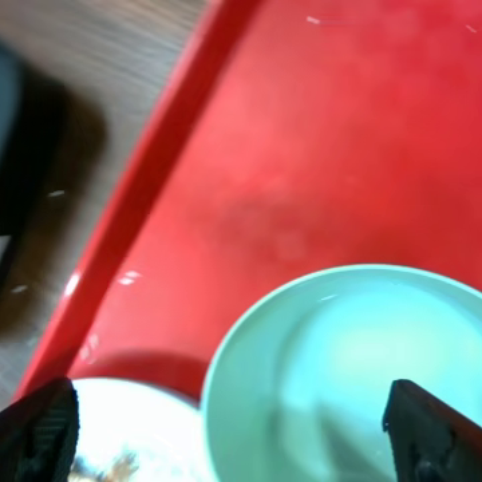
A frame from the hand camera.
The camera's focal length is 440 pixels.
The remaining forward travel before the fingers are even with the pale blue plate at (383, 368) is 2.8 in.
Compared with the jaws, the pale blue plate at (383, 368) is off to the right.
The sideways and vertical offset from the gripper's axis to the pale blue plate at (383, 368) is 2.5 in right and 2.1 in down.
